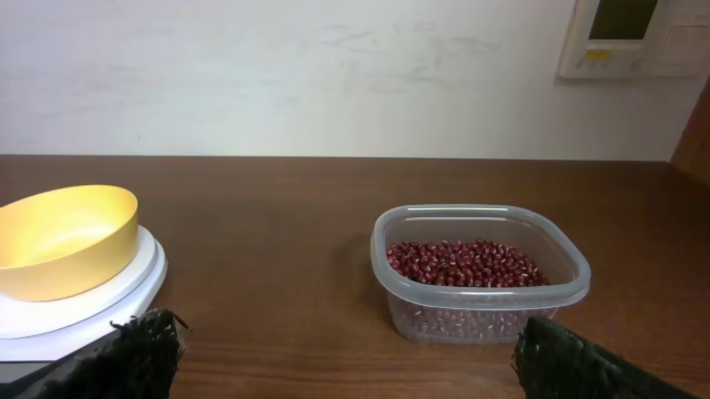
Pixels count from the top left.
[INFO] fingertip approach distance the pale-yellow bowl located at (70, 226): 0.23 m
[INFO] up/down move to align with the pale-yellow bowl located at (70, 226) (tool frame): down 0.09 m
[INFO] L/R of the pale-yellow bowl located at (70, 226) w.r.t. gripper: left
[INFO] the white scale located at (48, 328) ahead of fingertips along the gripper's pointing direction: 0.13 m
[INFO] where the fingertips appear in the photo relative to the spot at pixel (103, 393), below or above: above
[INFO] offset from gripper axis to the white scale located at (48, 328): left 0.23 m, down 0.13 m
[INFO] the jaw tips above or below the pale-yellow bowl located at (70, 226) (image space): below
